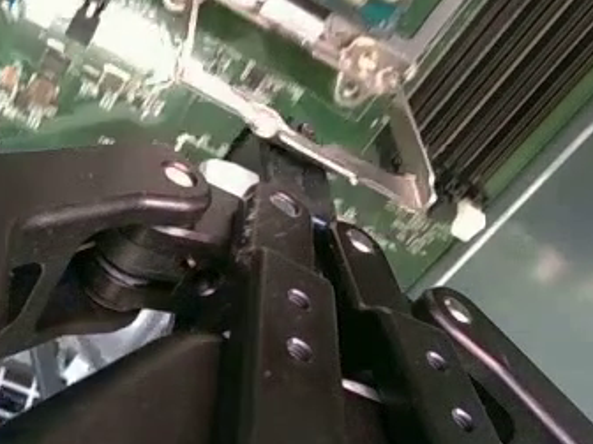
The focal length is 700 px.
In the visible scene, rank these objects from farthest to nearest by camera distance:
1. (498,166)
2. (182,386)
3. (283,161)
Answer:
(498,166), (283,161), (182,386)

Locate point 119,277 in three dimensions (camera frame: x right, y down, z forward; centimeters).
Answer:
(-2.7, 0.9, 10.6)

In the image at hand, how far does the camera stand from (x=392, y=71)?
0.649ft

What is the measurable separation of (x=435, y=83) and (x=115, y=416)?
0.514 ft

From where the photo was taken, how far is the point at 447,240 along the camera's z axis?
0.785ft

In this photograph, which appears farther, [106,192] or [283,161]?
[283,161]

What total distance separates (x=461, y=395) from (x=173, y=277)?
4.6cm

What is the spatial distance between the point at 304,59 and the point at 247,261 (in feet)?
0.365

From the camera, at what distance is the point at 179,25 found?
0.188m

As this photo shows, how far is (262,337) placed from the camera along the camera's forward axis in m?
0.081

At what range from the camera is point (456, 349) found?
0.374 ft

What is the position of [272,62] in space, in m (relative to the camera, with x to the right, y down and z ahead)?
(-0.007, -0.045, 0.197)

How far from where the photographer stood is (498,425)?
0.358 feet

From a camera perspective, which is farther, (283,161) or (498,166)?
(498,166)

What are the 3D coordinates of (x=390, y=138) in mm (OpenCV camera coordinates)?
(27, -25, 210)

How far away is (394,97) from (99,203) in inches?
5.11

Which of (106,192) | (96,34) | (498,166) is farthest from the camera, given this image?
(498,166)

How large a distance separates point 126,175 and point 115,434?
47 millimetres

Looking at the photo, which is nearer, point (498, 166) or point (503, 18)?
point (503, 18)

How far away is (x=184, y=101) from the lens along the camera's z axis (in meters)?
0.201

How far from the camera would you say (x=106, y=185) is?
3.89 inches

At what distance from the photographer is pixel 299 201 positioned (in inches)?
5.08

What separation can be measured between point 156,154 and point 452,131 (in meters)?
0.120
